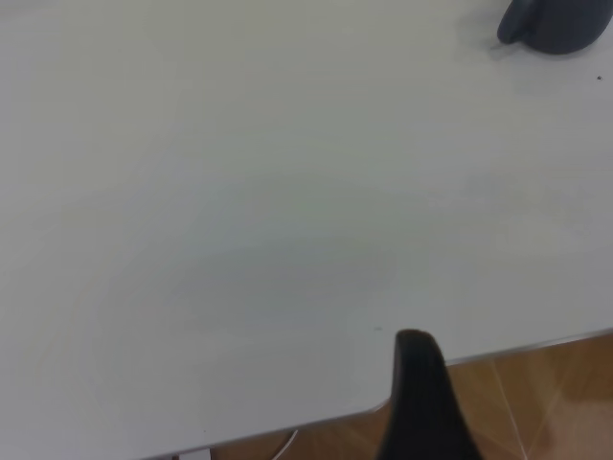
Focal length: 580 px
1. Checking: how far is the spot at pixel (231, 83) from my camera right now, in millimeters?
602 mm
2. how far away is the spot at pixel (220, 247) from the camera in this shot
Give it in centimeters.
52.4 cm
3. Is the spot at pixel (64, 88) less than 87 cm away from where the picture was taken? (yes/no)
yes
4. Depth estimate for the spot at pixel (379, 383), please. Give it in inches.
18.6 in
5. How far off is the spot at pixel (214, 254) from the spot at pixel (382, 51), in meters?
0.281 m
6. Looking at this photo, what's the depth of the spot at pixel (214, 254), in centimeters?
52.2 cm
